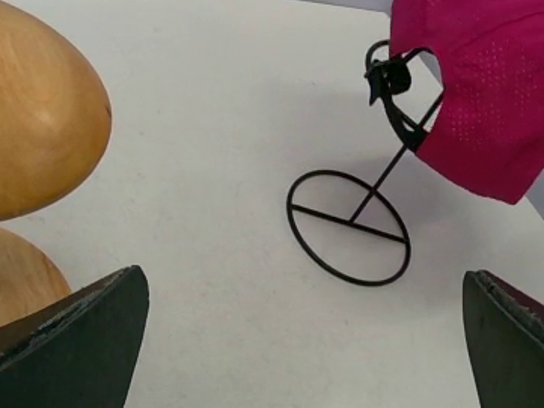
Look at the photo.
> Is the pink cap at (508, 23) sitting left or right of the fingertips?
Right.
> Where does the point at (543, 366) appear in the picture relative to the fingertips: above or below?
Below.
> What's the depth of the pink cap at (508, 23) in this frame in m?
~0.388 m.
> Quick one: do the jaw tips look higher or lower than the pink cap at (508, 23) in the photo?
Lower.
